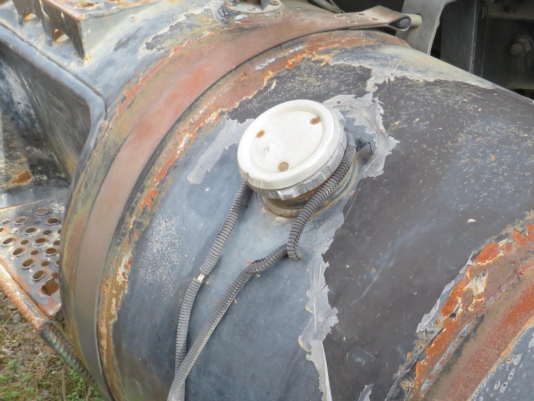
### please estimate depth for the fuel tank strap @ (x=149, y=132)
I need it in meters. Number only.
1.42

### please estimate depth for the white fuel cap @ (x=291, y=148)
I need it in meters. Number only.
1.22

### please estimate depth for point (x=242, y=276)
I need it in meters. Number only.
1.23

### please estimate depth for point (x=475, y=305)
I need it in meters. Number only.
1.10

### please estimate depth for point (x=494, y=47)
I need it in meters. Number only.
1.75

